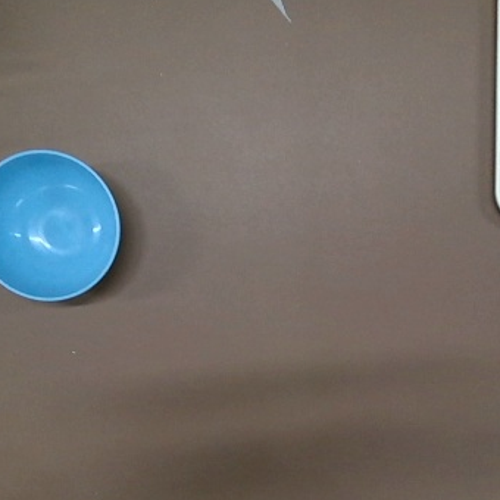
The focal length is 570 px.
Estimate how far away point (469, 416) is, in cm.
59.8
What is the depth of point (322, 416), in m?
0.594
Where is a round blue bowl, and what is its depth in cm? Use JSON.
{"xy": [43, 213], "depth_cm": 54.8}
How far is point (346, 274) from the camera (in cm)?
57.5
